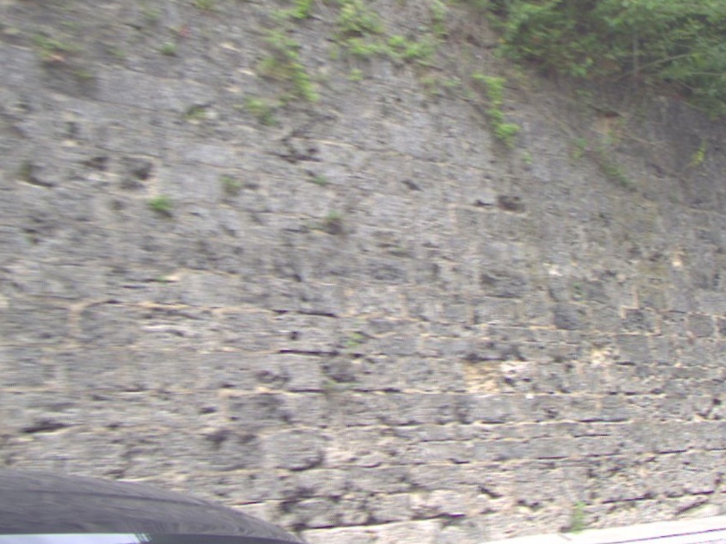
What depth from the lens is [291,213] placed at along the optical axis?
695 cm

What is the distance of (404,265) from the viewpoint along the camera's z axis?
755 centimetres

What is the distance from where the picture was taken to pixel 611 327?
29.1 feet

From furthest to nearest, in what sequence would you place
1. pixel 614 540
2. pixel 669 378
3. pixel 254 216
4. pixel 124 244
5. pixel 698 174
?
pixel 698 174, pixel 669 378, pixel 614 540, pixel 254 216, pixel 124 244

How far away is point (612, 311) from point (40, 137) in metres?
5.78

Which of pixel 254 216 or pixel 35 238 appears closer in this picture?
pixel 35 238

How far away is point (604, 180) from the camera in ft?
31.1

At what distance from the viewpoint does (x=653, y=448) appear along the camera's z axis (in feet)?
28.5

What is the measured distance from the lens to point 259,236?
6.78 metres

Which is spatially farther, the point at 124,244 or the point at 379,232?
the point at 379,232

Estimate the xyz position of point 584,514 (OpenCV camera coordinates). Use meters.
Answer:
(2.03, 2.15, 7.83)

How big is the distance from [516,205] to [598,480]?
2.67 metres

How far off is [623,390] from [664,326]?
1.13 metres

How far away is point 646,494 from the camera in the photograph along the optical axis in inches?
331

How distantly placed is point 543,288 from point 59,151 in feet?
15.4

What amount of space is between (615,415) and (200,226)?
179 inches

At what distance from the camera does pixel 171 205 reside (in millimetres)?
6401

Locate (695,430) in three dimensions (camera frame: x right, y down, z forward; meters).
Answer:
(3.45, 1.60, 9.05)

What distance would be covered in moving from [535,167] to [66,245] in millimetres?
4910

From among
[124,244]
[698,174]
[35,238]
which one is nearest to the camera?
[35,238]

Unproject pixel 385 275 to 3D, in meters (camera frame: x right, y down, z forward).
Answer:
(0.18, 0.04, 7.36)

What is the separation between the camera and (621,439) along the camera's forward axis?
27.6ft

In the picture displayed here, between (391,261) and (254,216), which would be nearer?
(254,216)
